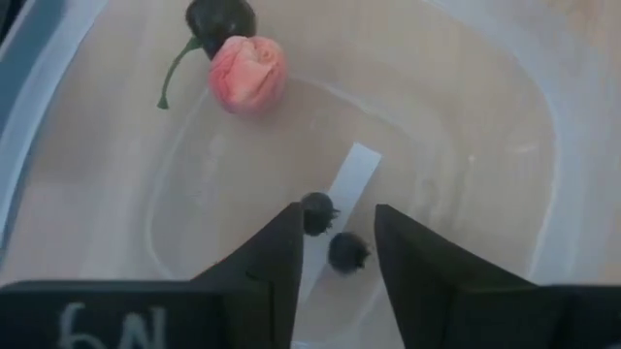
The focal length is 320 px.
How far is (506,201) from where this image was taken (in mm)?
122

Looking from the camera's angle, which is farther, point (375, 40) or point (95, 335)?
point (375, 40)

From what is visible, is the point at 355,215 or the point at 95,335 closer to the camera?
the point at 95,335

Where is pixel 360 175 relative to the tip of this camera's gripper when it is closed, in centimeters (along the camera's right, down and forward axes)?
(1.0, -1.8, 2.0)

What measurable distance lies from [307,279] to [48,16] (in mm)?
176

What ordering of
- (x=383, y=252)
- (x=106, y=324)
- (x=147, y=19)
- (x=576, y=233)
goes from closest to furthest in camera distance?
(x=106, y=324)
(x=383, y=252)
(x=576, y=233)
(x=147, y=19)

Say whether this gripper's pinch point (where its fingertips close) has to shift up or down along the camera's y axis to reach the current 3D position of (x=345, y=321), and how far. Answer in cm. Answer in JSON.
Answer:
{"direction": "down", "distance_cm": 4.1}

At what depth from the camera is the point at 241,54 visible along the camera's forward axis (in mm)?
100

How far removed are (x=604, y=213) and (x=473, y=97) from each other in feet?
0.21

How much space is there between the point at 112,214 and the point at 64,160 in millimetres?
37

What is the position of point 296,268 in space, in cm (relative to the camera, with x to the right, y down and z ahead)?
(-0.4, 2.6, 8.6)

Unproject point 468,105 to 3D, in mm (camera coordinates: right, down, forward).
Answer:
(64, -28, 126)

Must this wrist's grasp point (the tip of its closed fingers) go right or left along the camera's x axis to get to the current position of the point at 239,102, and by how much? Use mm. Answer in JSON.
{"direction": "left", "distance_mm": 33}

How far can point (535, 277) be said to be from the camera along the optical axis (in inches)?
4.72

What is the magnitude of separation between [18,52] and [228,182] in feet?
0.41

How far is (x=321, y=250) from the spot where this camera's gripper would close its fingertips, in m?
0.03

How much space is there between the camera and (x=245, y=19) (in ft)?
0.35

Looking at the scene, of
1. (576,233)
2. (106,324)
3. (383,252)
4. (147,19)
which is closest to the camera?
(106,324)

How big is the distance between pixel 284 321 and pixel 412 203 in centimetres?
7.5

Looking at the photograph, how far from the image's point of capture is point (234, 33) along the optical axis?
10.7 cm

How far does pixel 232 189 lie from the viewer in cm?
13.6

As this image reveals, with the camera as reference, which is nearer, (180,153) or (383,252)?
(383,252)

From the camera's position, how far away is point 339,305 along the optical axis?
13.0cm

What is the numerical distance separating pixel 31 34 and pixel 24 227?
0.09 meters

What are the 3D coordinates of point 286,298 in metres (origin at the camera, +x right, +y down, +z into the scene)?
(-0.005, 0.029, 0.074)

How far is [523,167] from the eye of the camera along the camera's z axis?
0.12 meters

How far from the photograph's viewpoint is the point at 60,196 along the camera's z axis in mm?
147
